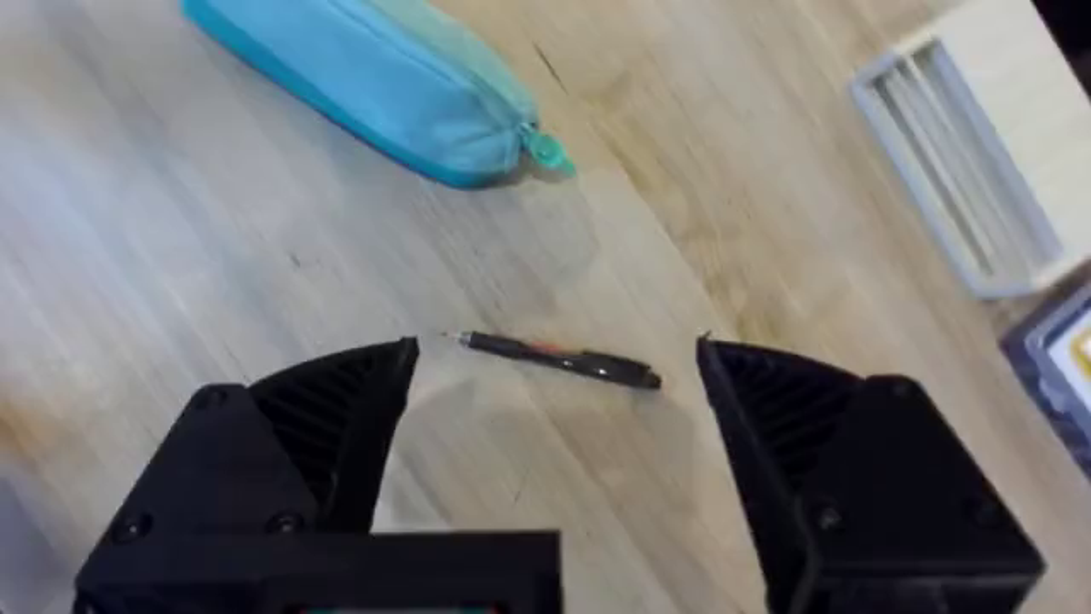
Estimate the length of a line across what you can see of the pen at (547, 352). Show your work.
True span ≈ 13.3 cm
Opposite edges: (460, 332), (661, 380)
Apparent span = √((661 − 460)² + (380 − 332)²) = 207 px
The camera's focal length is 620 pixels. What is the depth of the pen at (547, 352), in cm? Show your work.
Distance from the camera = focal length × true span / apparent span = 620 × 13.3 / 207 = 39.8 cm
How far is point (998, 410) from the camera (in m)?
0.45
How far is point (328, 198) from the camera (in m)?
0.40
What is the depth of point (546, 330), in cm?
40.8
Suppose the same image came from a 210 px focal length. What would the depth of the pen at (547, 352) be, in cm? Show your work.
Distance from the camera = focal length × true span / apparent span = 210 × 13.3 / 207 = 13.5 cm
